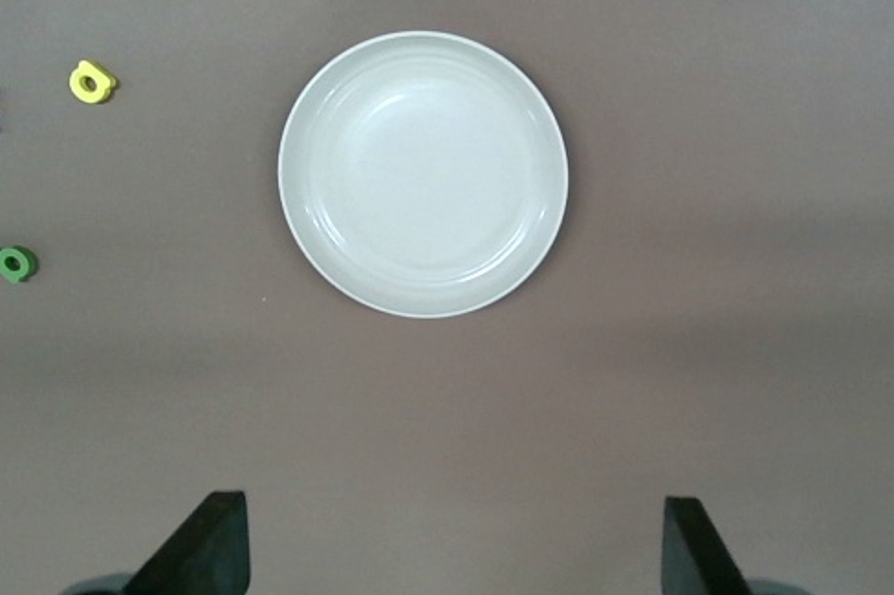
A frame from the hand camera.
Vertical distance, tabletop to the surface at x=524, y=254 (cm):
1.5
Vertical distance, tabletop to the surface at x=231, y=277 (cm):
0.0
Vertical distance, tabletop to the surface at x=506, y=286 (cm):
1.8
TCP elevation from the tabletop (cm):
36.3
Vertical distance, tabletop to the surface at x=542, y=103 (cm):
2.3
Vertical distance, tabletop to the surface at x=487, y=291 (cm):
1.6
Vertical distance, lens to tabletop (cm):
50.6
